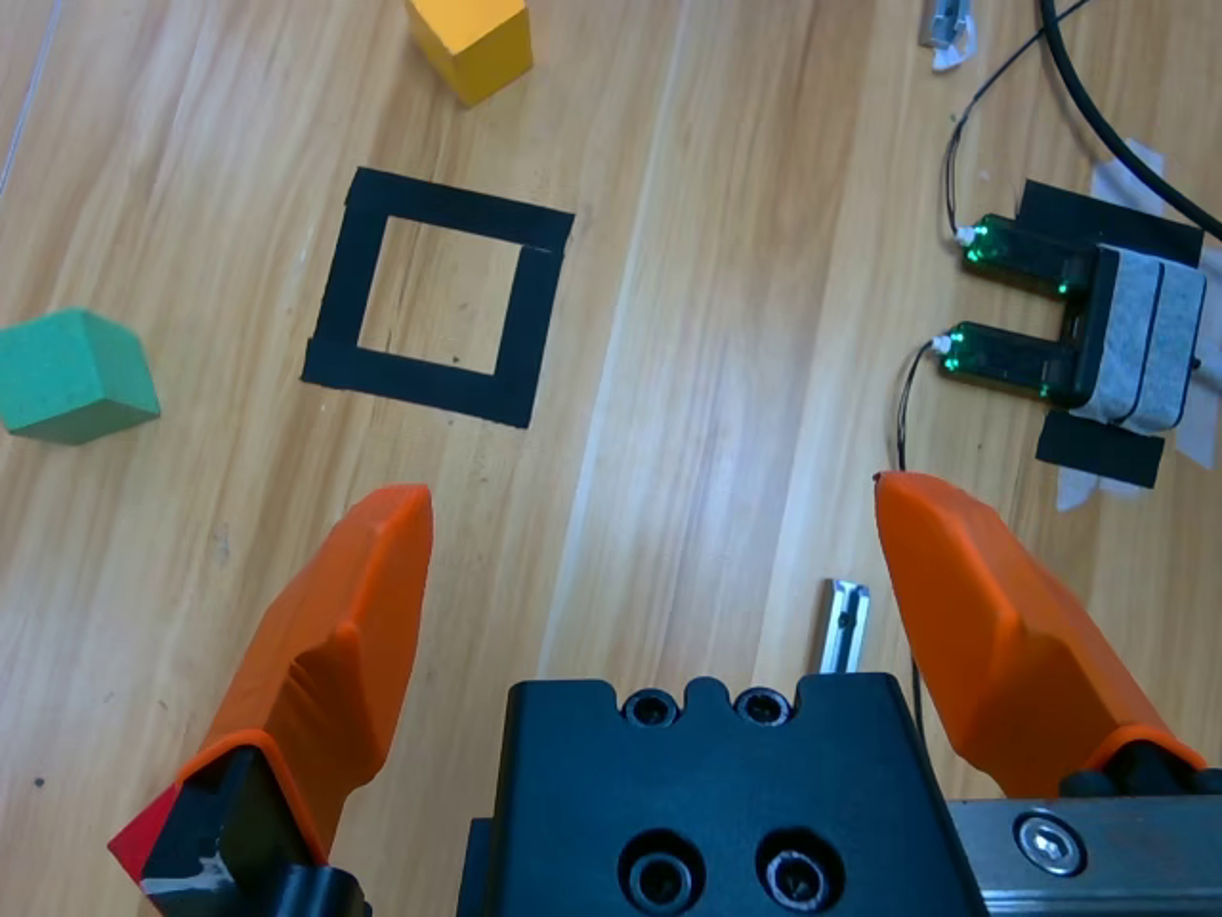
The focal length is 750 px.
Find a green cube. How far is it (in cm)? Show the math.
Location: (73, 377)
Edge pixels: (51, 314), (88, 439)
Apparent size = √((88 − 51)² + (439 − 314)²) = 130 px
Real size ≈ 5.4 cm
Distance = focal length × real size / apparent size = 750 × 5.4 / 130 = 31.2 cm
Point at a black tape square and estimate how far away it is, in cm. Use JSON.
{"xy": [459, 205], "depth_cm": 34.2}
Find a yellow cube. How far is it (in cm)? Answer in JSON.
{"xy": [470, 39], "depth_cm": 30.9}
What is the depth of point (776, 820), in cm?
6.7
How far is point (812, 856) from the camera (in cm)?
6.6
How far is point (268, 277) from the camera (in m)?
0.34
